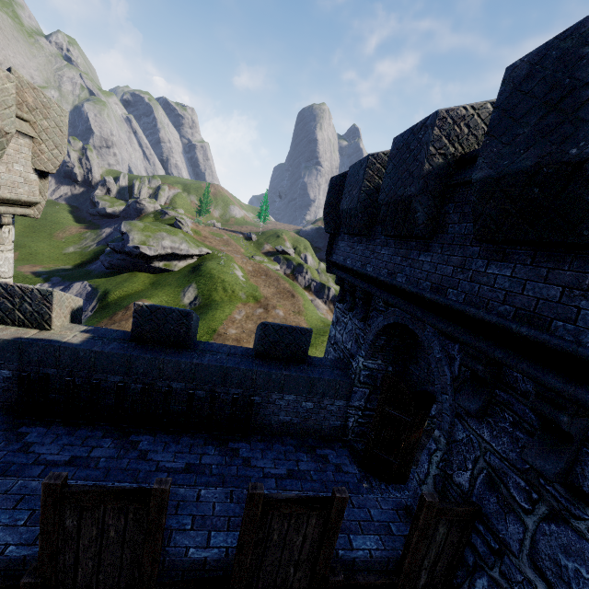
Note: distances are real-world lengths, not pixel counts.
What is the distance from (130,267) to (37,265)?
18.9 meters

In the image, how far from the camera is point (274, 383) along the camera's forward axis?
709 cm

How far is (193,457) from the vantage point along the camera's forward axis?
20.2 feet

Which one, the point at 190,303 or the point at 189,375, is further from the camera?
the point at 190,303

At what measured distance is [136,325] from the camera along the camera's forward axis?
6.95 metres

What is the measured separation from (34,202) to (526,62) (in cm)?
1109

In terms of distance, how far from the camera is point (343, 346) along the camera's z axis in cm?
888

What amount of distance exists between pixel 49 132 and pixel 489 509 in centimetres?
1242

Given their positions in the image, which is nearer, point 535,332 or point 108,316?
point 535,332

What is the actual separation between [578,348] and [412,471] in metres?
6.90

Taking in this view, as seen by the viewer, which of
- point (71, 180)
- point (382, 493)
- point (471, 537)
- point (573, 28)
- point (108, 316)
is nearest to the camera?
point (573, 28)

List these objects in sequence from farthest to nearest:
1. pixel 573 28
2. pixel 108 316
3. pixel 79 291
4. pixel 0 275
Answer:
pixel 79 291 > pixel 108 316 > pixel 0 275 > pixel 573 28

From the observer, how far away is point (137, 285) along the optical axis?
137 feet

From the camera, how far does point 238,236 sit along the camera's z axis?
6944 cm

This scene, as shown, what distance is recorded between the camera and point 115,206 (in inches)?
2717

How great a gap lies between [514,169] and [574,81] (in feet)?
2.29

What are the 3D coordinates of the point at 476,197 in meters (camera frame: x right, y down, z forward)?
(2.04, -1.09, 3.31)

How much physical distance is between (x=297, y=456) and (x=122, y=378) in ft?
14.2

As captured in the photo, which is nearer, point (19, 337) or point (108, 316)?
point (19, 337)

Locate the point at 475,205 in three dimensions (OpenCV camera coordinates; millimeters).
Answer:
(2056, -1010, 3348)

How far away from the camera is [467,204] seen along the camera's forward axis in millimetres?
4043

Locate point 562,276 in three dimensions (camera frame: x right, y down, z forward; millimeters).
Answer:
(2437, -163, 2676)

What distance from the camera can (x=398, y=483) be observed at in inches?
285
